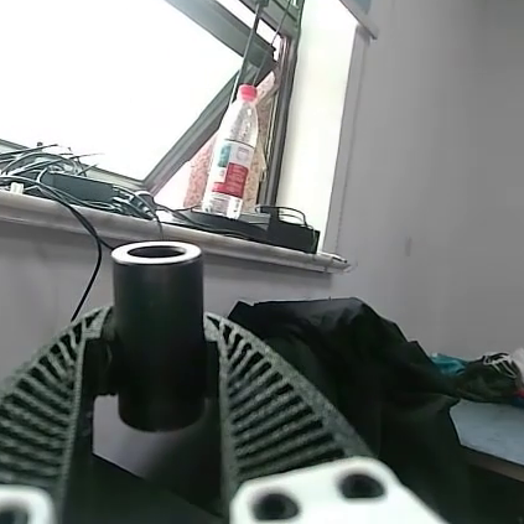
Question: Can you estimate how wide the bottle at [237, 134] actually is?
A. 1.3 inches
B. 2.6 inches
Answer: B. 2.6 inches

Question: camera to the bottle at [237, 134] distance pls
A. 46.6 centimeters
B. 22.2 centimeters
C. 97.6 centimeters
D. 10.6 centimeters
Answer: C. 97.6 centimeters

